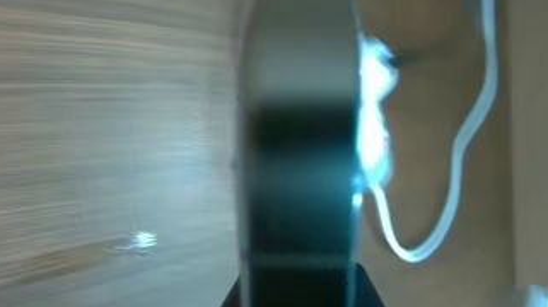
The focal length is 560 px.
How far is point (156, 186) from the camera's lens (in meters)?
0.390

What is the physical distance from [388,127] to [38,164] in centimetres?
40.8

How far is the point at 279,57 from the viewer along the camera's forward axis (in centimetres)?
5.2

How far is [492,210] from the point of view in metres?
0.881

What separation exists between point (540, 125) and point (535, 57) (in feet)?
0.390

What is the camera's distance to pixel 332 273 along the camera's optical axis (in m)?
0.057

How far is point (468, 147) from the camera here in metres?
0.811

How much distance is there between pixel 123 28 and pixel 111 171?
0.312 feet

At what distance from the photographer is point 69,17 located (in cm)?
33.8

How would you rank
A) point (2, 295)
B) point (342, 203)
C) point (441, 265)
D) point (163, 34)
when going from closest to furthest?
point (342, 203)
point (2, 295)
point (163, 34)
point (441, 265)

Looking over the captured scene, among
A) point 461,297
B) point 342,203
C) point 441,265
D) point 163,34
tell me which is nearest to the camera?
point 342,203

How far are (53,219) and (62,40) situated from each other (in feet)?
0.353

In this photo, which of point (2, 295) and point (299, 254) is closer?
point (299, 254)

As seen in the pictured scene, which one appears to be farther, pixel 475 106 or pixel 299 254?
pixel 475 106

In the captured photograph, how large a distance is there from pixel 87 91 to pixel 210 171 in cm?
11.7

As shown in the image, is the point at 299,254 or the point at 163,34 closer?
the point at 299,254

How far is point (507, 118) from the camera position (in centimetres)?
94.3

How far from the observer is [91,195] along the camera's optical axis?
354mm

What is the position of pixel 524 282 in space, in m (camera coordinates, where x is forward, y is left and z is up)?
(0.966, -0.437, -0.223)

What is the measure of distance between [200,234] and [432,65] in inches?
17.10

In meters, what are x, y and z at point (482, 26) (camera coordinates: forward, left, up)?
(0.858, -0.334, 0.203)

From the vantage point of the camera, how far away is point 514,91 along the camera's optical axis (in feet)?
3.140

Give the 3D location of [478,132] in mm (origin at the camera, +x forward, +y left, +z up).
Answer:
(840, -316, 33)
